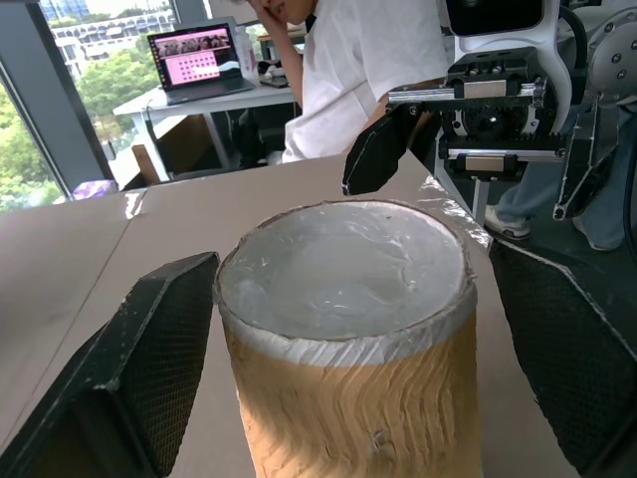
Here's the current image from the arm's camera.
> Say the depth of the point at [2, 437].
It's 9.9 inches away.
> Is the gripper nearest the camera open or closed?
The gripper is open.
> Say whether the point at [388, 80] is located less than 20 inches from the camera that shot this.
Nope
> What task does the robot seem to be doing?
It seems to be reaching to grasp an object on the table.
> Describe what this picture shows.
A round, tan, ridged container with a pale top stands on a table between two black gripper fingers, with another robot arm, a person in a white shirt and a laptop by a window behind it.
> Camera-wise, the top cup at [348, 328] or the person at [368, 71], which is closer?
The top cup is in front.
